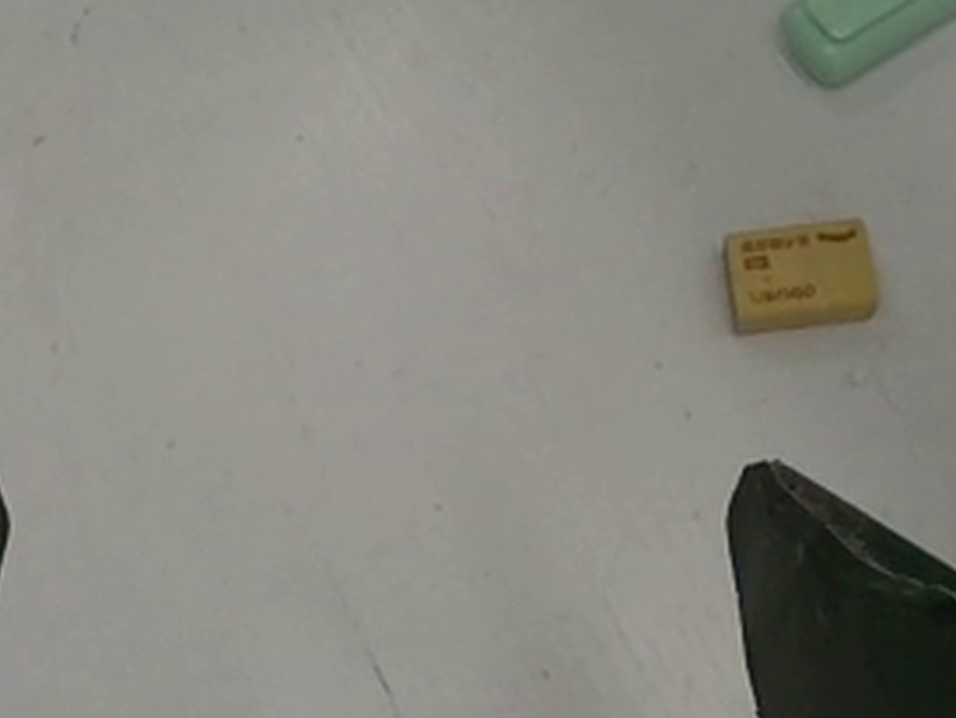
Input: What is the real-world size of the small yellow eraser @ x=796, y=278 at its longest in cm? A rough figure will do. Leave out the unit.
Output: 3
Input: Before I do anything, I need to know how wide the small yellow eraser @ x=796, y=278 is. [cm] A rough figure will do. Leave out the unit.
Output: 2
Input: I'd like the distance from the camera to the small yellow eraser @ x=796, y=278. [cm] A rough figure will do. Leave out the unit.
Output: 32
